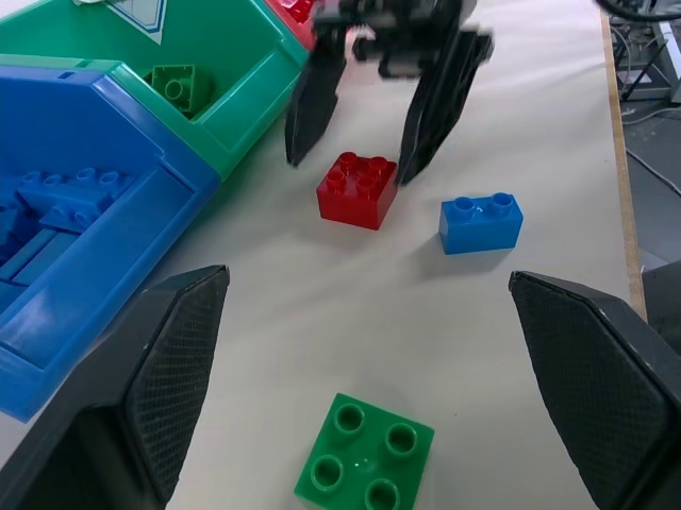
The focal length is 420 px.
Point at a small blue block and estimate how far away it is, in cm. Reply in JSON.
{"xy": [485, 223], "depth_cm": 18.1}
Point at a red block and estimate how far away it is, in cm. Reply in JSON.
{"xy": [358, 190], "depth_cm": 20.0}
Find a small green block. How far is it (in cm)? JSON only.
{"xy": [183, 85], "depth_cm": 27.6}
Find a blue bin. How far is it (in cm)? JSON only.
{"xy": [102, 188], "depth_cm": 20.4}
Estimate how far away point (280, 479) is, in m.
0.140
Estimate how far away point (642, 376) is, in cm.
6.1
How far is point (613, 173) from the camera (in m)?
0.216
